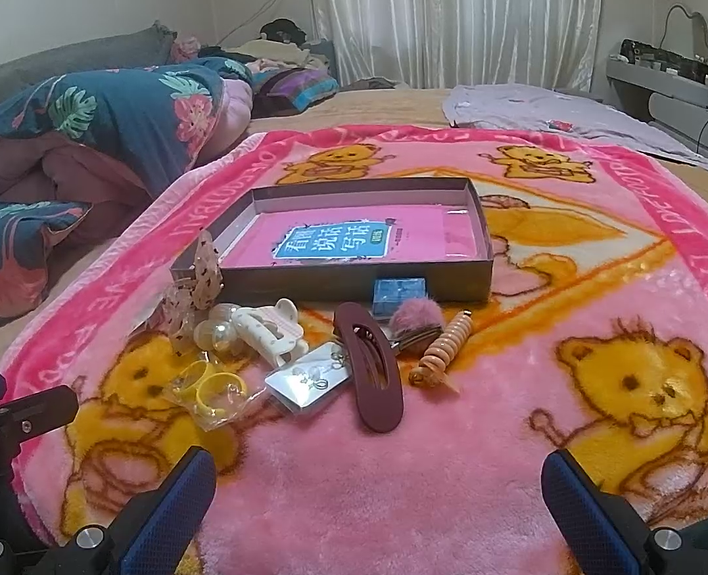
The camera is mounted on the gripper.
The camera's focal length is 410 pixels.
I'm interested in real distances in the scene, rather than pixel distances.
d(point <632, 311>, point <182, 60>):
93.8 inches
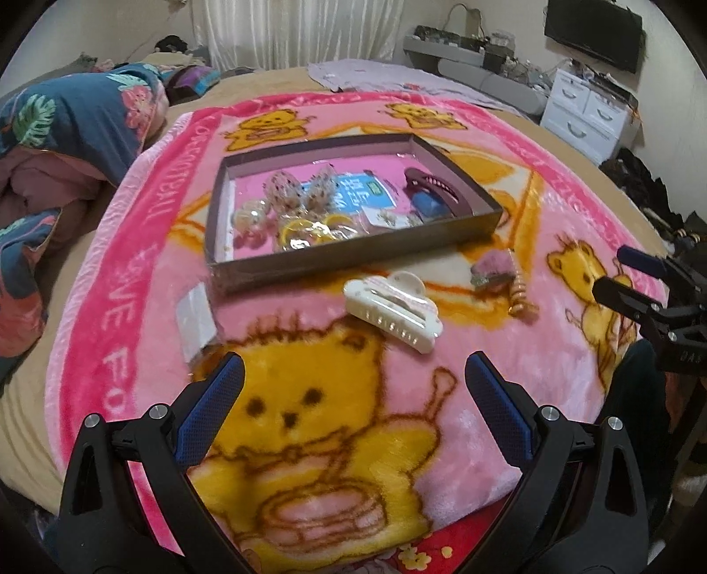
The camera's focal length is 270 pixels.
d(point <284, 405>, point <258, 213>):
7.1 inches
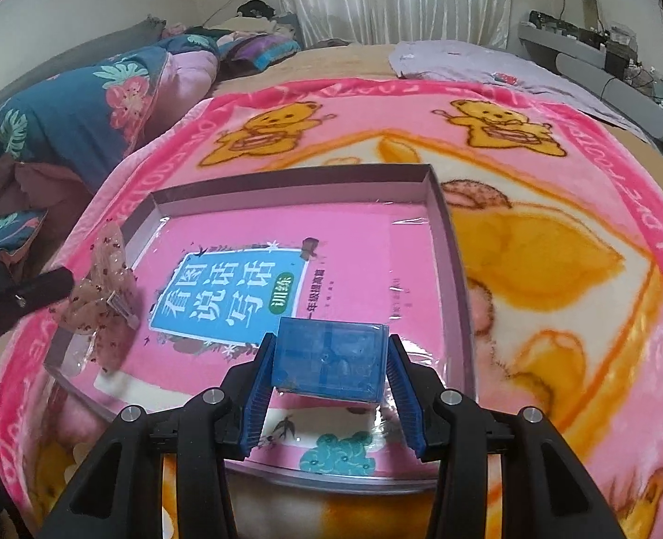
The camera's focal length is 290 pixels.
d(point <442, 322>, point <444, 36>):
108.1 inches
